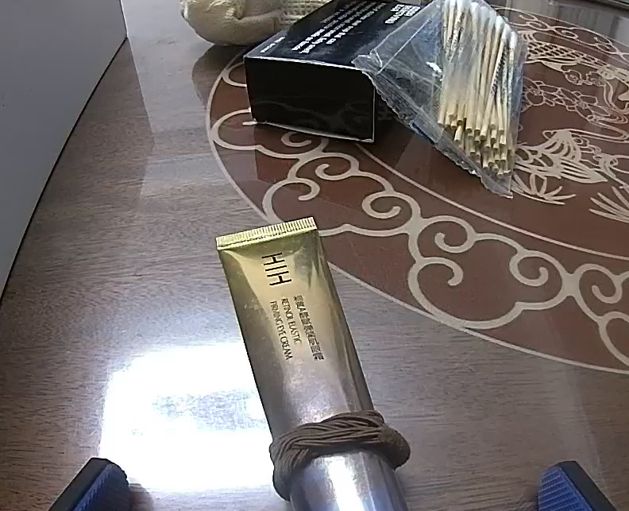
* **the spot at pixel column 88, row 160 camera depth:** 0.204 metres
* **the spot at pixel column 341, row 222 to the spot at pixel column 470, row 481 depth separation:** 0.062 metres
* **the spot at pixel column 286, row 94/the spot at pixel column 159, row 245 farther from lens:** the spot at pixel column 286, row 94
